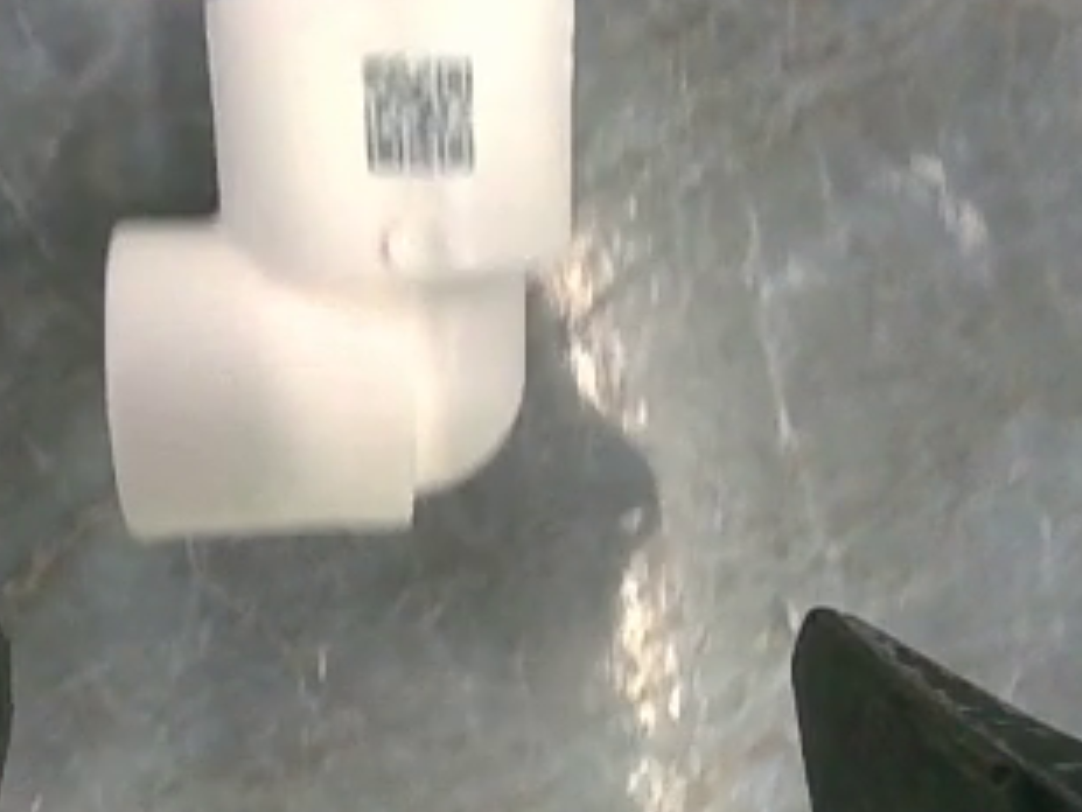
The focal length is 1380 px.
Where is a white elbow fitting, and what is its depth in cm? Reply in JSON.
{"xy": [313, 341], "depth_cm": 13.9}
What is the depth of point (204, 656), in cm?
17.5
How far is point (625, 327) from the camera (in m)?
0.172
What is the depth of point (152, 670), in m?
0.175
